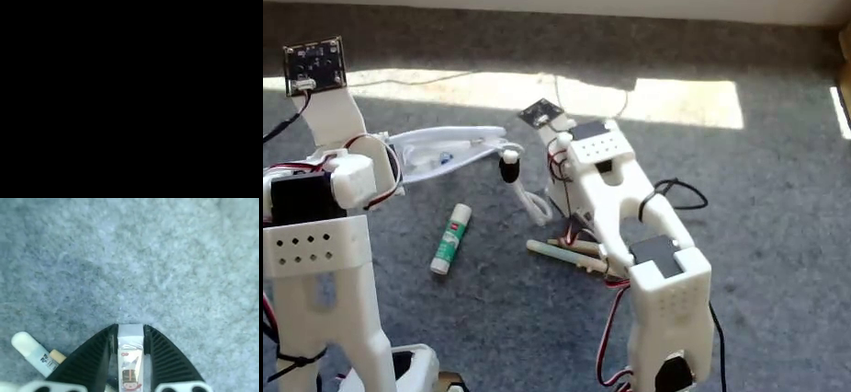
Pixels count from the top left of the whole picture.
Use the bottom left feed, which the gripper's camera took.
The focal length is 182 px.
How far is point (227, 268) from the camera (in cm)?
10.6
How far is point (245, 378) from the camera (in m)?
0.136
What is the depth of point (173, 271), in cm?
10.7
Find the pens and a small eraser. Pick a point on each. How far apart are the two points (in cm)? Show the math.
Pens: at (31, 350), depth ≈ 11.9 cm
Small eraser: at (130, 350), depth ≈ 10.9 cm
Gap in the image plane ≈ 6.5 cm
Depth gap = 11.9 - 10.9 = 1.0 cm
Distance = sqrt(gap in the image plane^2 + depth gap^2) = sqrt(6.5^2 + 1.0^2) = 6.6 cm
